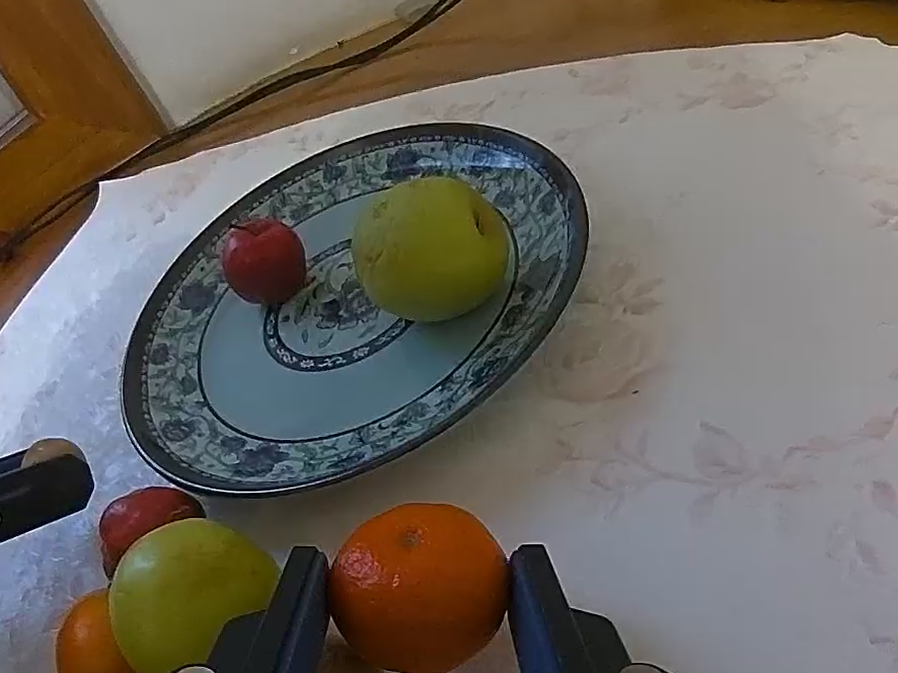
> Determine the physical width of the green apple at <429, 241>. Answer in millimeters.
Best guess: 45 mm.
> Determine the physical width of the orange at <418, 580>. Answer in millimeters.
Best guess: 34 mm.
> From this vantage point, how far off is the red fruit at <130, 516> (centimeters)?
It's 16.0 cm away.
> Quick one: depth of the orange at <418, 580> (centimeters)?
The orange at <418, 580> sits about 10.8 cm away.
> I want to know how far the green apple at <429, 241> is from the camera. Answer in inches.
That's 6.6 in.
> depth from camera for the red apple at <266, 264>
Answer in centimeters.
21.6 cm.
